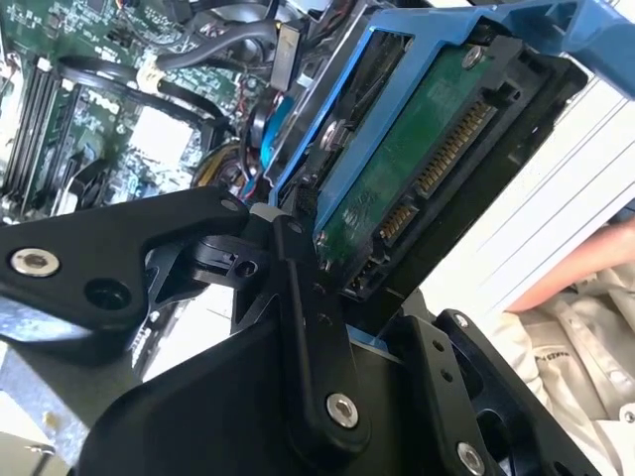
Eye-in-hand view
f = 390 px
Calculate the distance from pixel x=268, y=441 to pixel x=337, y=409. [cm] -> 1.2 cm
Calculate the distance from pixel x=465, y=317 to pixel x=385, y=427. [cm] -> 5.7 cm
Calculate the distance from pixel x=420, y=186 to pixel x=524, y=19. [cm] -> 4.6 cm
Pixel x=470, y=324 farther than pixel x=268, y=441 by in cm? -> 5.6 cm
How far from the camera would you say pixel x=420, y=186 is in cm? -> 9.8 cm
